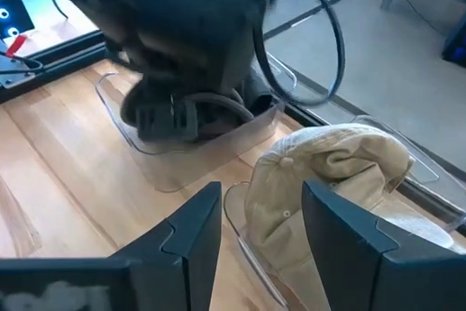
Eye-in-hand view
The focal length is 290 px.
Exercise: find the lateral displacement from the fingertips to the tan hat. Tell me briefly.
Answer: Estimate: 10.9 centimetres right.
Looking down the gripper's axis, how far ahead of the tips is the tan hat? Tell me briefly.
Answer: Estimated 19.9 centimetres.
